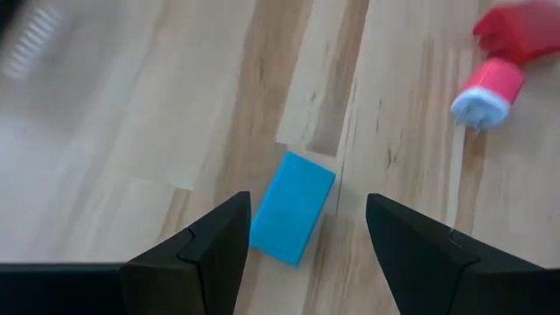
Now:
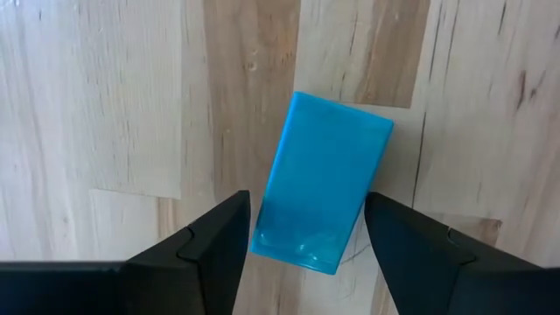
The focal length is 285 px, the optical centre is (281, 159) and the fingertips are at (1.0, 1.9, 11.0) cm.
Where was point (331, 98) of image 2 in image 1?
[300, 153]
